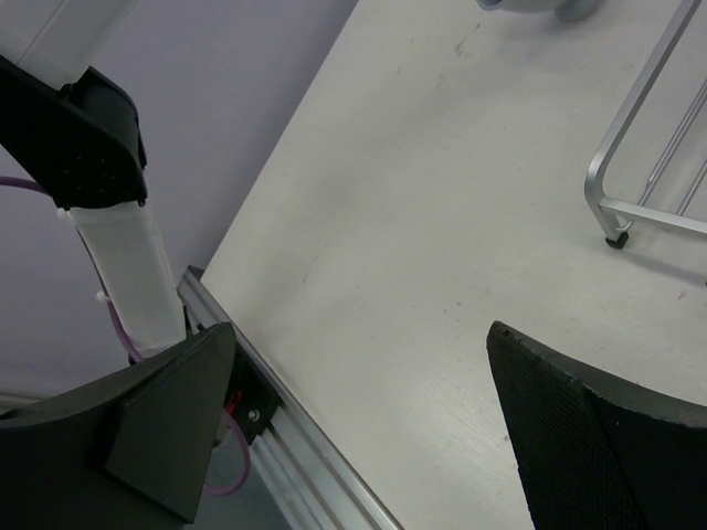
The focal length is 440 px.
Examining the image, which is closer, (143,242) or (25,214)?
(143,242)

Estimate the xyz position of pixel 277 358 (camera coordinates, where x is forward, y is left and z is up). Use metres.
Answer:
(0.547, 0.106, -0.109)

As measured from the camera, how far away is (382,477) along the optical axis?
39.3 centimetres

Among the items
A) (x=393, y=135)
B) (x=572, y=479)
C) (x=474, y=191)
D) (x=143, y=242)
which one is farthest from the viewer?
(x=393, y=135)

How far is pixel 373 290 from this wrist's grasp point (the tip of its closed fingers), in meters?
0.332

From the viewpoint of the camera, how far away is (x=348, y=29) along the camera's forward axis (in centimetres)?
72.9

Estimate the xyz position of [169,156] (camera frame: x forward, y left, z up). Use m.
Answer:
(0.696, 0.311, 0.186)

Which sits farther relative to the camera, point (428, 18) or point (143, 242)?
point (428, 18)

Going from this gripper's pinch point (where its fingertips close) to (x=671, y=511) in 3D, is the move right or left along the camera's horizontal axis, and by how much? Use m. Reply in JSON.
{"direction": "right", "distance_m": 0.047}

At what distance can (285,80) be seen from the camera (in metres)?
0.759

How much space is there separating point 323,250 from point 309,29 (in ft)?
1.439

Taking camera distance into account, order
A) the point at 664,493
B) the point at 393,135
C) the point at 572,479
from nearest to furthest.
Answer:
1. the point at 664,493
2. the point at 572,479
3. the point at 393,135

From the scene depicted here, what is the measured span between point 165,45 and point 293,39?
0.696 feet

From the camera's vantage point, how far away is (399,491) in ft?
1.238

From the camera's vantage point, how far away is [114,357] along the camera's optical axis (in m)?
0.764

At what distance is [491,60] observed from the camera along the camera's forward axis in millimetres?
488

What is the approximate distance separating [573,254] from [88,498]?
358mm

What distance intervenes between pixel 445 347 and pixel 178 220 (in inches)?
21.42

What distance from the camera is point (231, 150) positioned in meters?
0.750

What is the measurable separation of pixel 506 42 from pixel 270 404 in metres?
0.493

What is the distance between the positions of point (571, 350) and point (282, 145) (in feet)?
1.883

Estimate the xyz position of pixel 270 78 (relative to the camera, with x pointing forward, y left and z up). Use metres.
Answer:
(0.743, 0.159, 0.332)

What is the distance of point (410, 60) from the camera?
58.7cm

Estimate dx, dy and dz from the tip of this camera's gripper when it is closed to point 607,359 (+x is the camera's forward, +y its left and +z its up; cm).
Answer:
(16.0, -17.7, -4.5)

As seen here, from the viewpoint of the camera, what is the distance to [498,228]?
1.331 feet

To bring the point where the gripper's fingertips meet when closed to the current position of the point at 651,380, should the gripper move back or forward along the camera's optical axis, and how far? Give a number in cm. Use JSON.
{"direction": "forward", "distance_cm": 13.9}

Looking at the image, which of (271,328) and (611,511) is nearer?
(611,511)
